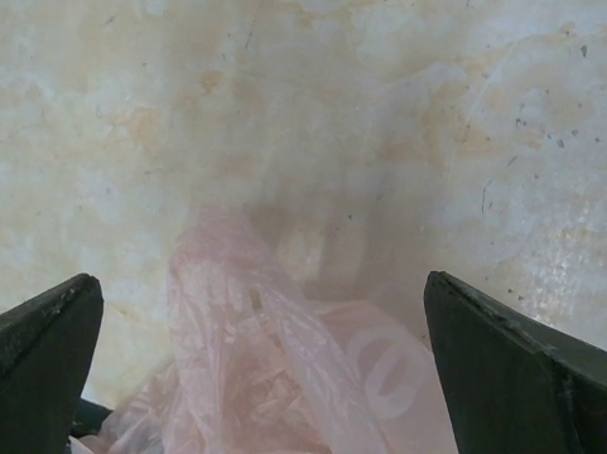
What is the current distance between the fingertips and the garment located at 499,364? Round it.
I can't see the garment here.
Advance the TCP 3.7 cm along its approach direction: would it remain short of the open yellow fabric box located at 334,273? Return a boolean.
There isn't an open yellow fabric box in this view.
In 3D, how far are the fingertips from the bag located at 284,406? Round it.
Something like 17 cm.
